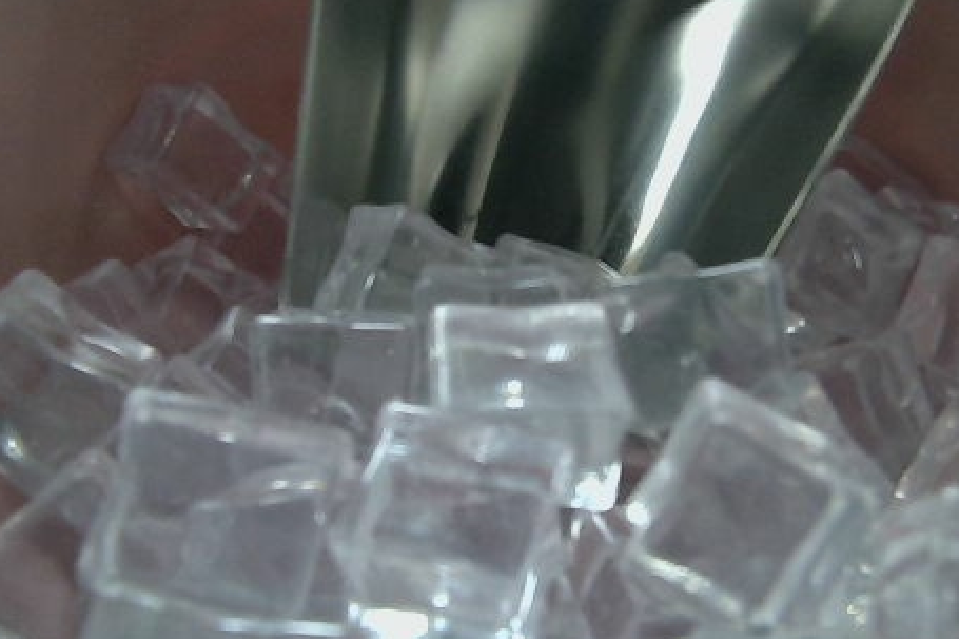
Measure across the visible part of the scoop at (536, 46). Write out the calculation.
Real size ~ 9.6 cm
Edge pixels: (310, 46), (888, 46)
Size in the image = 888 - 310 = 578 px
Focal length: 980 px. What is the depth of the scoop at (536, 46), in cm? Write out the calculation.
Depth = focal length * real size / size in the image = 980 * 9.6 / 578 = 16.3 cm
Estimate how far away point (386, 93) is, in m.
0.168
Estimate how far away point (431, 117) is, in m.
0.171
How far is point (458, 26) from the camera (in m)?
0.165
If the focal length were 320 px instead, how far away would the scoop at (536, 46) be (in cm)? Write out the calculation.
Depth = focal length * real size / size in the image = 320 * 9.6 / 578 = 5.3 cm
